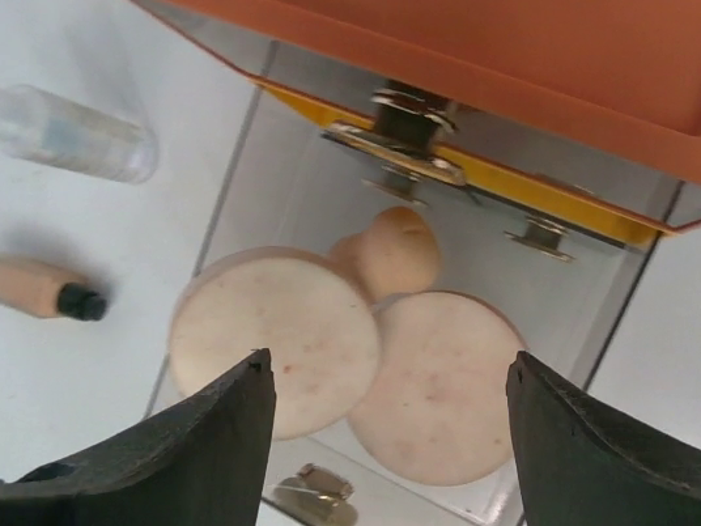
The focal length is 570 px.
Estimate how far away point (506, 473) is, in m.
0.330
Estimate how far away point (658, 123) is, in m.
0.110
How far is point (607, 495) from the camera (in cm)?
8.0
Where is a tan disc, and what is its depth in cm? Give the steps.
Pixel: (428, 420)
Opposite edges: (417, 480), (470, 297)
Size in the image = √((470 − 417)² + (480 − 297)²) = 191 px
Actual size ≈ 8.7 cm
Distance from the camera = focal length × actual size ÷ size in the image = 570 × 8.7 ÷ 191 = 26.0 cm
